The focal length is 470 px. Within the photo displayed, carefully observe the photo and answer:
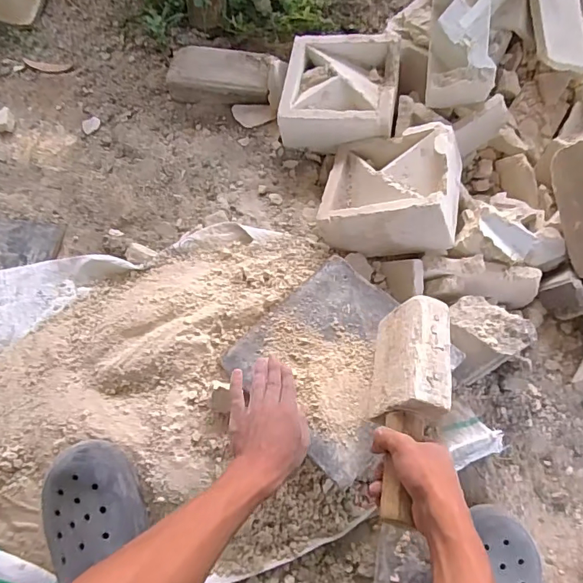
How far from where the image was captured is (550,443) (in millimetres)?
669

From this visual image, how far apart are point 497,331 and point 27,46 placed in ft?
3.74

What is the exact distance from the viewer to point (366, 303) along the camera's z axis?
26.89 inches

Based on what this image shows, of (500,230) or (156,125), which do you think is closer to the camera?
(500,230)

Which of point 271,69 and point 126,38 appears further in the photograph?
point 126,38

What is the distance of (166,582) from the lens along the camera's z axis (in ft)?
1.11

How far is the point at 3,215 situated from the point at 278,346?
566mm

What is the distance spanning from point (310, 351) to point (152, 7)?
0.86m

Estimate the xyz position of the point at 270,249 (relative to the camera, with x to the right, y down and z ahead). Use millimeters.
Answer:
(-35, -69, 769)

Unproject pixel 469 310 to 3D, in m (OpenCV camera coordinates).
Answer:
(0.255, 0.028, 0.668)

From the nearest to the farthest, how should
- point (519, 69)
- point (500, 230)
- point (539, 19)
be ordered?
point (500, 230), point (539, 19), point (519, 69)

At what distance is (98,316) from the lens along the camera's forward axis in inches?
28.55

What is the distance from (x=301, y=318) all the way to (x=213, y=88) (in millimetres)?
510

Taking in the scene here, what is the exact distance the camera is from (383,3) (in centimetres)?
109.0

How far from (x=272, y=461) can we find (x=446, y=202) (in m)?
0.44

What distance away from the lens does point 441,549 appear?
400 millimetres

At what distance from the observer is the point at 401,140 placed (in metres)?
0.78

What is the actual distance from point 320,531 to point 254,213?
505 millimetres

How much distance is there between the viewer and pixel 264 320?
2.221 ft

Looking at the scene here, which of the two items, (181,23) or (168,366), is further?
(181,23)

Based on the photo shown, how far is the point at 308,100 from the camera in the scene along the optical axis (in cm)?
82.7

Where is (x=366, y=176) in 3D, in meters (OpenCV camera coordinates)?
(0.123, -0.188, 0.764)

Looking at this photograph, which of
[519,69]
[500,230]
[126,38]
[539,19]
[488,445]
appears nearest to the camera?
[488,445]
